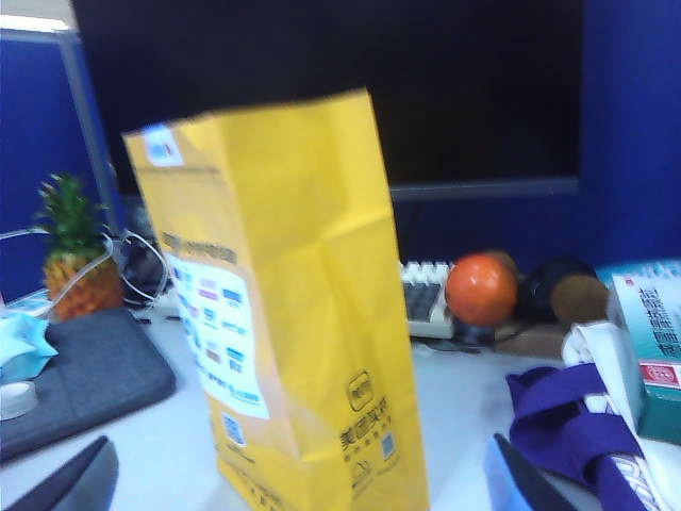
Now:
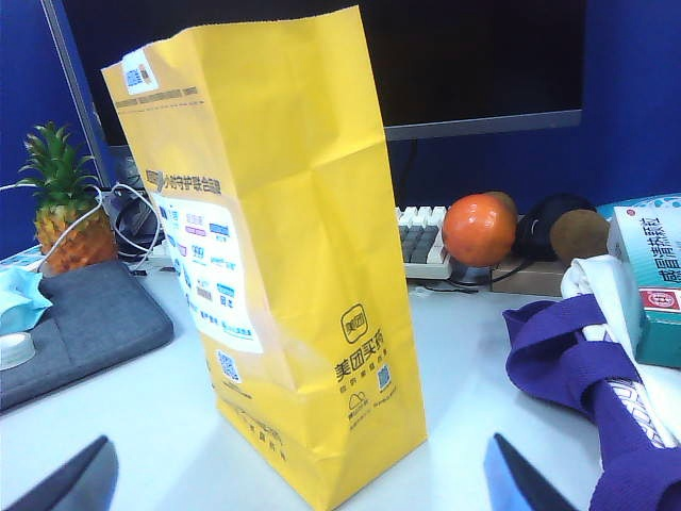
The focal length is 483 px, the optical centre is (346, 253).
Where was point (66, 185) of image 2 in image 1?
[78, 234]
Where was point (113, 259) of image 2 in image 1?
[118, 307]
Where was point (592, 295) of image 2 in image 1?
[593, 364]
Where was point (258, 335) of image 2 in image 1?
[265, 402]
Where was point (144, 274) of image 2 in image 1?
[148, 322]
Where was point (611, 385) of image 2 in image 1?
[613, 460]
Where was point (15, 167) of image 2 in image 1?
[29, 213]
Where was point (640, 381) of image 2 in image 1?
[642, 456]
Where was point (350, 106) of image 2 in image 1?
[360, 184]
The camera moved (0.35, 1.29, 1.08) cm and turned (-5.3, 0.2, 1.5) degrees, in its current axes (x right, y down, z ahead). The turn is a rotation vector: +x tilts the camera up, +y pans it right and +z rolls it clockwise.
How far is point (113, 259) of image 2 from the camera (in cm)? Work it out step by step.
Match in image 1: (118, 307)
Lens distortion: small
Corrected for the turn = (118, 307) rotated by (5.3, -0.2, -1.5) degrees = (118, 268)
Shift in y = 268 − 259 = 9 px, too small to triangulate
Depth ≈ 72.4 cm
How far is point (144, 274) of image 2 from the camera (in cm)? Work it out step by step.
Match in image 1: (148, 322)
Lens distortion: small
Corrected for the turn = (148, 322) rotated by (5.3, -0.2, -1.5) degrees = (149, 282)
Shift in y = 282 − 274 = 8 px, too small to triangulate
Depth ≈ 72.2 cm
